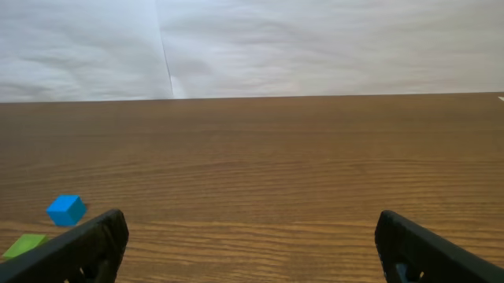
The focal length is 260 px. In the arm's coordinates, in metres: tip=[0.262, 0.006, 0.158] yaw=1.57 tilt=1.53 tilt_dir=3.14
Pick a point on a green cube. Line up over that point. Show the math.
Green cube: at (24, 244)
Spot straight below the gripper: below the image
Error right in the image: about -0.239 m
Error up in the image: about 0.099 m
Image right, in the arm's axes = (cos(yaw), sin(yaw)) = (cos(1.57), sin(1.57)) = (0.001, 1.000)
Image up, in the arm's axes = (-sin(yaw), cos(yaw)) = (-1.000, 0.001)
Move = error right * image right + error up * image up = -0.239 * (0.001, 1.000) + 0.099 * (-1.000, 0.001) = (-0.099, -0.239) m
New position = tip + move = (0.262, 0.006) + (-0.099, -0.239) = (0.163, -0.233) m
Distance to move = sqrt((-0.099)^2 + (-0.239)^2) = 0.259 m
Already lined up (within 0.02 m)? 0.259 >= 0.02, so no
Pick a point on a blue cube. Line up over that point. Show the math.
Blue cube: at (65, 209)
Spot straight below the gripper: below the image
Error right in the image: about -0.231 m
Error up in the image: about 0.150 m
Image right, in the arm's axes = (cos(yaw), sin(yaw)) = (cos(1.57), sin(1.57)) = (0.001, 1.000)
Image up, in the arm's axes = (-sin(yaw), cos(yaw)) = (-1.000, 0.001)
Move = error right * image right + error up * image up = -0.231 * (0.001, 1.000) + 0.150 * (-1.000, 0.001) = (-0.150, -0.231) m
New position = tip + move = (0.262, 0.006) + (-0.150, -0.231) = (0.112, -0.225) m
Distance to move = sqrt((-0.150)^2 + (-0.231)^2) = 0.275 m
Already lined up (within 0.02 m)? 0.275 >= 0.02, so no
